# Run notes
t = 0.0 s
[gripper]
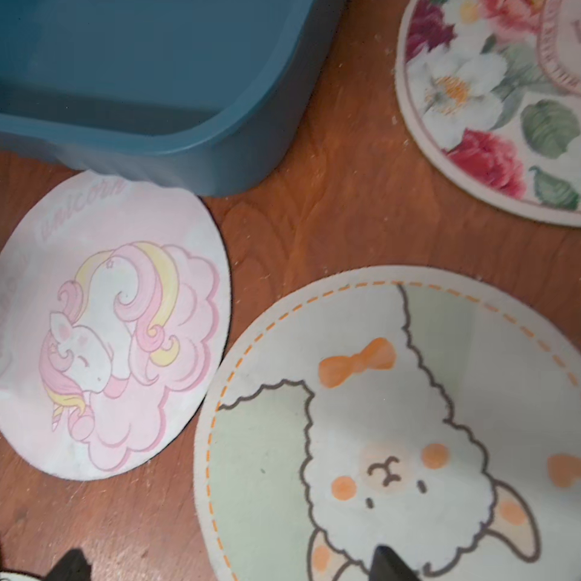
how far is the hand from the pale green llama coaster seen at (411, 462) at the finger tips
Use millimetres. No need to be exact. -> Approx. 112 mm
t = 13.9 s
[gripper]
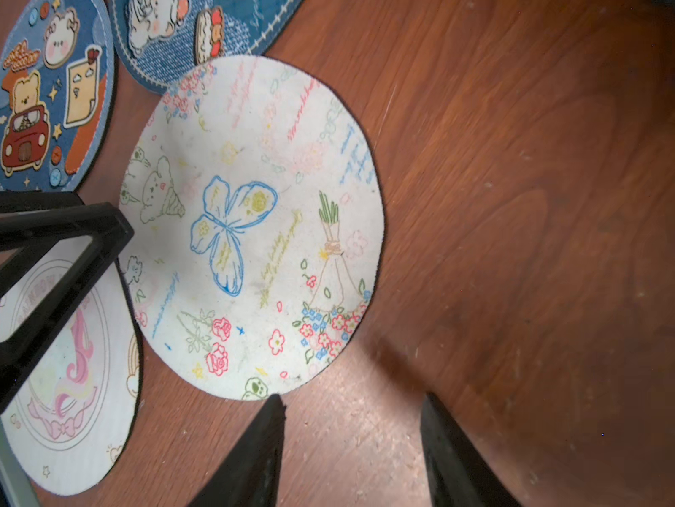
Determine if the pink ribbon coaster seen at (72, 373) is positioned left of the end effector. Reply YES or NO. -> YES
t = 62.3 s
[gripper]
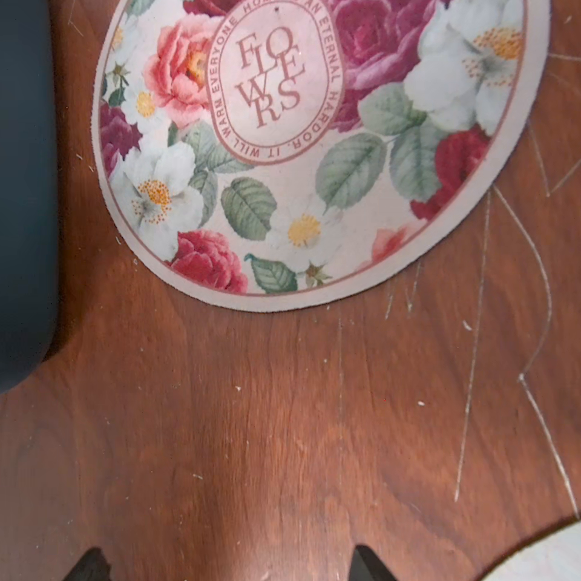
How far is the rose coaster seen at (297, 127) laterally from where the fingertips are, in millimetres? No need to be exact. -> 23 mm to the right
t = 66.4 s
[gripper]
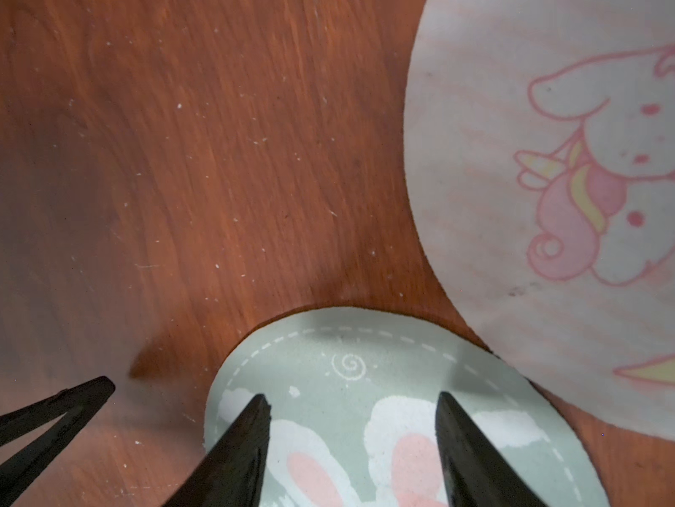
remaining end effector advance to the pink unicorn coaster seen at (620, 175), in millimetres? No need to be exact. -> Approx. 16 mm
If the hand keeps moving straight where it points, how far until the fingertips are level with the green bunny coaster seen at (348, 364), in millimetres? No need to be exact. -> Approx. 23 mm
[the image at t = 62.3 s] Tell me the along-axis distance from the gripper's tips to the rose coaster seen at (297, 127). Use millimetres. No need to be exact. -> Approx. 114 mm
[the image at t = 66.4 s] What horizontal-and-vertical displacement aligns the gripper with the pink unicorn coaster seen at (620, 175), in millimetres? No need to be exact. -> 72 mm to the right, 70 mm up
